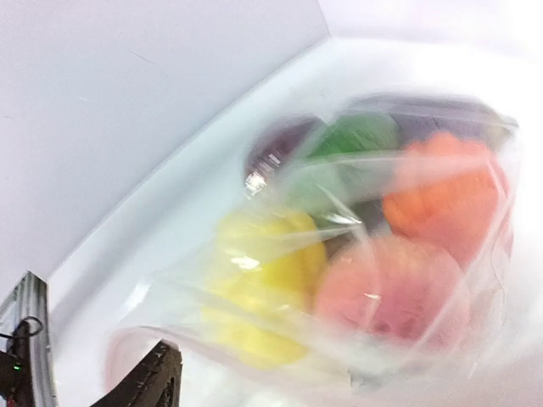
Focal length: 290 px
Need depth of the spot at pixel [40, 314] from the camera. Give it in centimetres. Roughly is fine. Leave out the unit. 34
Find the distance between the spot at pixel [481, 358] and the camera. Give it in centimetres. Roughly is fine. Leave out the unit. 12
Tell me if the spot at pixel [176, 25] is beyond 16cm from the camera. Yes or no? Yes
